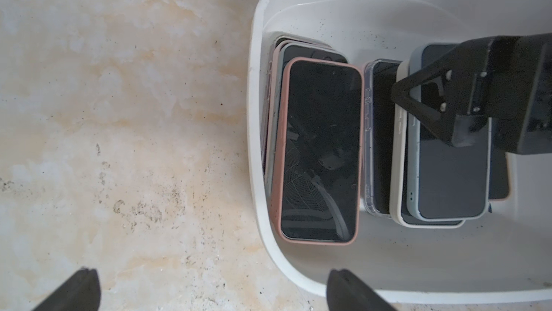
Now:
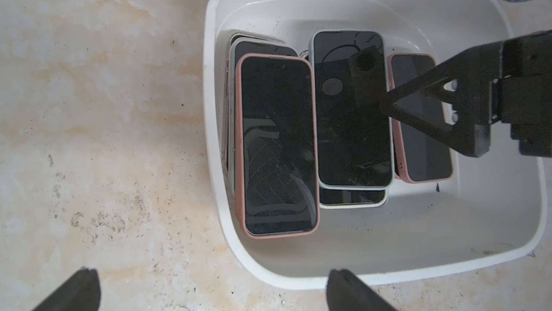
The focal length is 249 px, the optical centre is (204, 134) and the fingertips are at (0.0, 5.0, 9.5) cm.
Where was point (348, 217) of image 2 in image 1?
[386, 230]
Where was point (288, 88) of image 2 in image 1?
[336, 95]
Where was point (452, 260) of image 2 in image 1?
[503, 288]
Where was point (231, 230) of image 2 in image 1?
[268, 230]
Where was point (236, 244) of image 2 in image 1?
[271, 244]
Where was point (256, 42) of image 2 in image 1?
[303, 46]
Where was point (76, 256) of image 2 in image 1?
[116, 241]
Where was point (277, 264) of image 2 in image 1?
[310, 270]
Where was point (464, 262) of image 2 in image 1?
[516, 292]
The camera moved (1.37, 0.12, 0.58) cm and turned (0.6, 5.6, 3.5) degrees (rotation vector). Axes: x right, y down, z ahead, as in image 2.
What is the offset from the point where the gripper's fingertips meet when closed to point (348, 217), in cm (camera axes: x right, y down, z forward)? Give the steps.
In image 1: (386, 230)
Lens distortion: small
With the camera's turn undone = (386, 230) rotated by (-0.6, -5.6, -3.5) degrees = (357, 217)
Parallax in x = 357 - 348 = 9 px, too small to triangulate
Estimated depth: about 27.7 cm
Right of the camera: about 15.9 cm
Down from the camera: about 8.6 cm
Offset = (right, down, depth) - fingertips = (15.9, 8.6, 27.7) - (0.0, 5.0, 9.5) = (15.9, 3.6, 18.2) cm
Would closing now pinch that exact spot? no
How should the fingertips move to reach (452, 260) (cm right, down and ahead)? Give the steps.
In image 1: (503, 288)
Lens distortion: small
With the camera's turn undone = (503, 288) rotated by (-0.6, -5.6, -3.5) degrees = (459, 259)
Parallax in x = 459 - 452 = 7 px, too small to triangulate
Estimated depth: about 22.0 cm
Right of the camera: about 21.9 cm
Down from the camera: about 10.4 cm
Offset = (right, down, depth) - fingertips = (21.9, 10.4, 22.0) - (0.0, 5.0, 9.5) = (21.9, 5.4, 12.5) cm
Would closing now pinch that exact spot? no
